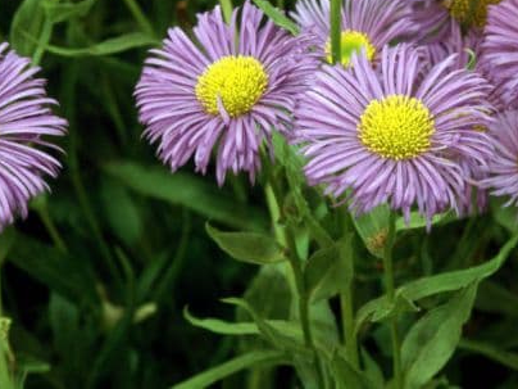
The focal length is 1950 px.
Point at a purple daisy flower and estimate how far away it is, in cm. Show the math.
Location: (396, 132)
Edges: (299, 127), (489, 140)
Apparent size = sqrt((489 - 299)^2 + (140 - 127)^2) = 190 px
Real size: about 4.3 cm
Depth = focal length * real size / apparent size = 1950 * 4.3 / 190 = 44.1 cm
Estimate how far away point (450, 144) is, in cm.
44.1
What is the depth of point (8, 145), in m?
0.467
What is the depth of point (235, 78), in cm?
45.5
